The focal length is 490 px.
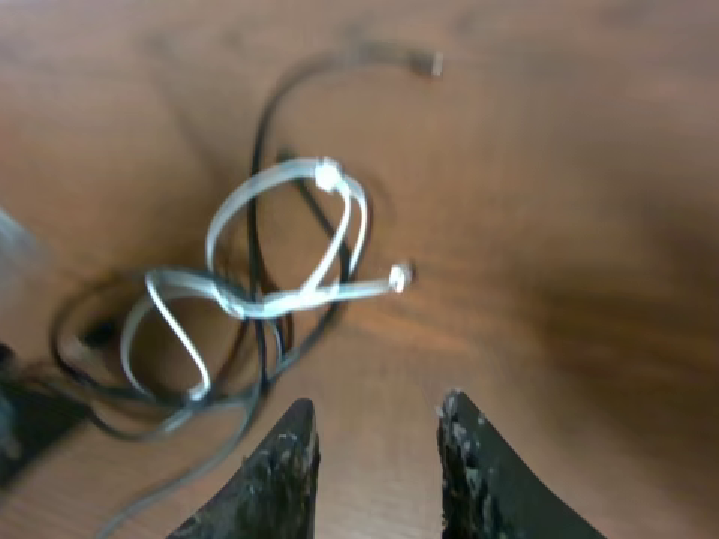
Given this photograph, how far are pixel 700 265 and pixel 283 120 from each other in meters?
0.28

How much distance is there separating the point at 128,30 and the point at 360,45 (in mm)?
246

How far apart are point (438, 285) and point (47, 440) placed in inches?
8.47

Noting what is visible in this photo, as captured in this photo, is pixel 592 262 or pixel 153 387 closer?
pixel 592 262

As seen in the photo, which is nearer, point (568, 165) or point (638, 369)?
point (638, 369)

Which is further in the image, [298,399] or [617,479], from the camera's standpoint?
[298,399]

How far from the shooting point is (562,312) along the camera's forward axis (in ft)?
0.84

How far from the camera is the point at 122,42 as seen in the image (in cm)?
45.9

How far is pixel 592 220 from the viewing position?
0.886ft

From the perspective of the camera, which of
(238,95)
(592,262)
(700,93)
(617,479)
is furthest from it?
(238,95)

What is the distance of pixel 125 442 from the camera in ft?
0.96

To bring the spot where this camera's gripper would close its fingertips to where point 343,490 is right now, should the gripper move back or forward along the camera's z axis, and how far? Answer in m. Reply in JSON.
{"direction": "forward", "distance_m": 0.154}

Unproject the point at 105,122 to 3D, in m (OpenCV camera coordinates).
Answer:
(-0.218, -0.127, 0.417)

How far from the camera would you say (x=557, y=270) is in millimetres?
264

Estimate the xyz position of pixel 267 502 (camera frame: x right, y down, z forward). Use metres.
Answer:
(-0.012, 0.031, 0.065)

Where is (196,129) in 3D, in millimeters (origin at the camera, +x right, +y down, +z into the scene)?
(-128, -110, 383)

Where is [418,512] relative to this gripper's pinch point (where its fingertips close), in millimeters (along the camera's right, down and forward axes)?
(28, 84, 141)

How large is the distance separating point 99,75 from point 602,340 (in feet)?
1.53

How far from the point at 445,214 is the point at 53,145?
35.1 centimetres

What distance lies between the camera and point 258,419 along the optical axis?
276 millimetres

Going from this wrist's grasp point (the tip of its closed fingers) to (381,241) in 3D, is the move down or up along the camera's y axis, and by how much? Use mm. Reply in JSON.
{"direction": "up", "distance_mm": 52}

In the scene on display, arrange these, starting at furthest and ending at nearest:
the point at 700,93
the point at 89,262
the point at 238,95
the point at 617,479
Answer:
the point at 238,95 > the point at 89,262 > the point at 700,93 > the point at 617,479

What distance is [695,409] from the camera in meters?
0.22

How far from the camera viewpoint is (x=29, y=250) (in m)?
0.38

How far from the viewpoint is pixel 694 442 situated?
21.7cm

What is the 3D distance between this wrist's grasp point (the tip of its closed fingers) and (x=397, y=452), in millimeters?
166

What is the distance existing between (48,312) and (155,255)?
0.09 meters
